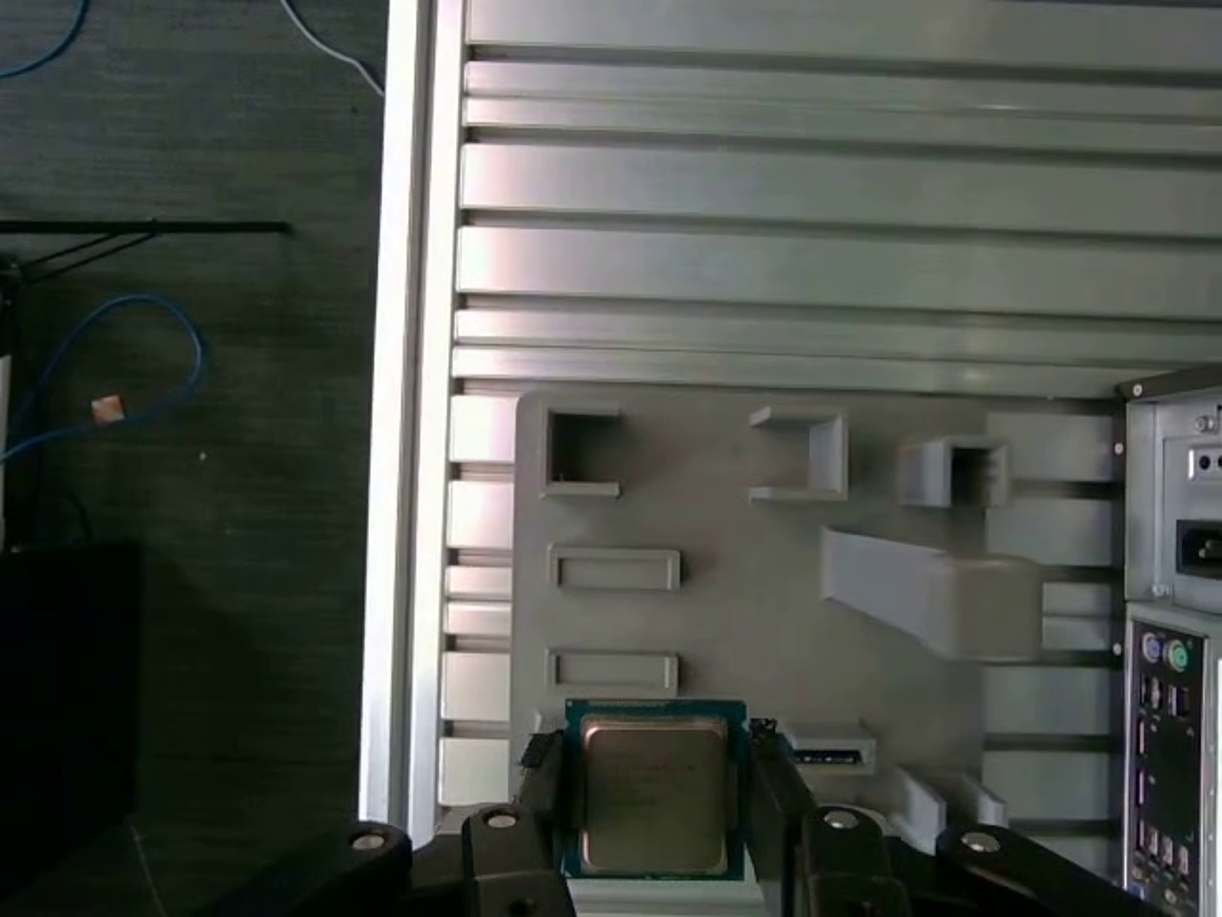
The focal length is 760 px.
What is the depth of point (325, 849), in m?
0.099
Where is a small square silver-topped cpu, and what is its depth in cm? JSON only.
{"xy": [655, 774], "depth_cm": 15.1}
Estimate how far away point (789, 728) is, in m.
0.335
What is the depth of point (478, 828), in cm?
10.5
